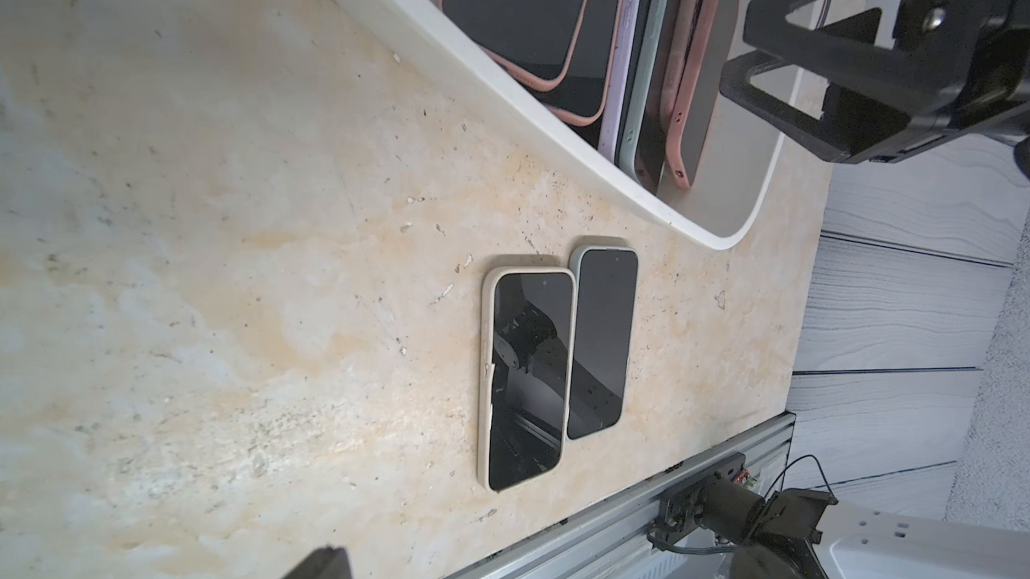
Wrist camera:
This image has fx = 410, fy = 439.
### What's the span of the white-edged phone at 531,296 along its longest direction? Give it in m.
0.145 m

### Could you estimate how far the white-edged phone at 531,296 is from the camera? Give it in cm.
27.6 cm

